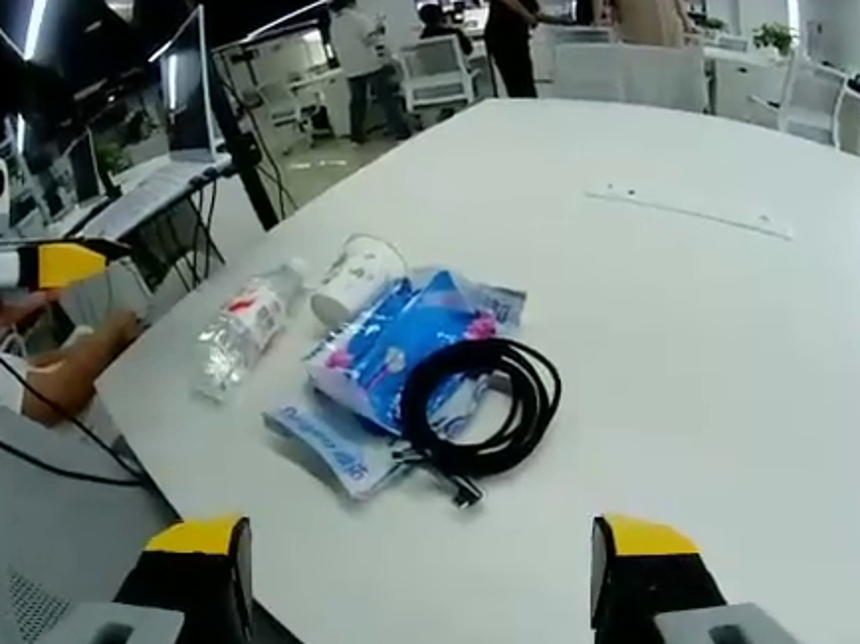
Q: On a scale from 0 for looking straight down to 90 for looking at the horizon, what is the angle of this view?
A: 51 deg
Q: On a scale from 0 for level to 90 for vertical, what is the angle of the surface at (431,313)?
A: 45 deg
